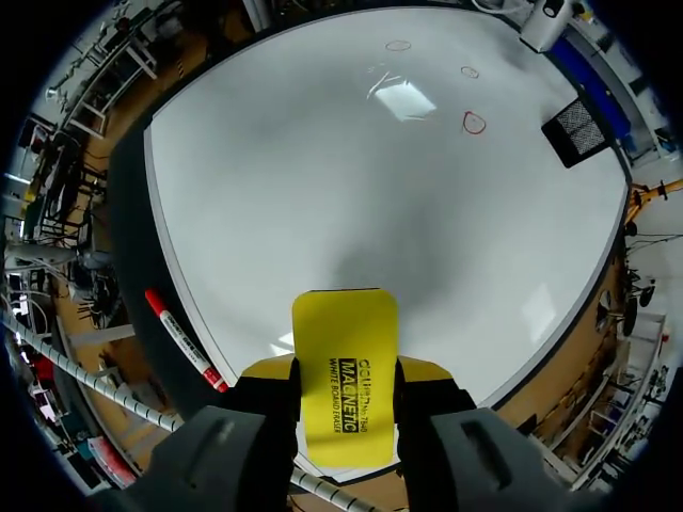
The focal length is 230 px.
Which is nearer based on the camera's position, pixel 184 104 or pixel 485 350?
pixel 485 350

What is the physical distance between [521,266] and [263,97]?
1.100 ft

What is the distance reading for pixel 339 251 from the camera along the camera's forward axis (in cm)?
18.2

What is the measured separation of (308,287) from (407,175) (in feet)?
0.423

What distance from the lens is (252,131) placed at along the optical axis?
0.634 feet

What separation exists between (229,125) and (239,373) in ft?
0.868

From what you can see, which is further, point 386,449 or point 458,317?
point 458,317

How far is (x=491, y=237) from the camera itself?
179 millimetres

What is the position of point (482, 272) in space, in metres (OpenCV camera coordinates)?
(0.123, 0.010, 0.178)

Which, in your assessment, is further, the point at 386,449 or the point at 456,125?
the point at 456,125

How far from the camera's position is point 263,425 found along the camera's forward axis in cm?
5.1

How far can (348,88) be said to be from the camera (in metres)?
0.193

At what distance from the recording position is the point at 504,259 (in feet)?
0.582

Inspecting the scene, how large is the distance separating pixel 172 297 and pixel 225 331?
0.272 feet

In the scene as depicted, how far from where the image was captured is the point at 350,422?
84 millimetres

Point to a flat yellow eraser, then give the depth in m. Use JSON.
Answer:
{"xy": [346, 363], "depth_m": 0.090}

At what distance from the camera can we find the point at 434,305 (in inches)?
6.98

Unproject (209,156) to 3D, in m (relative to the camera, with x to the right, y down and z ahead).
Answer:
(-0.151, -0.115, 0.193)
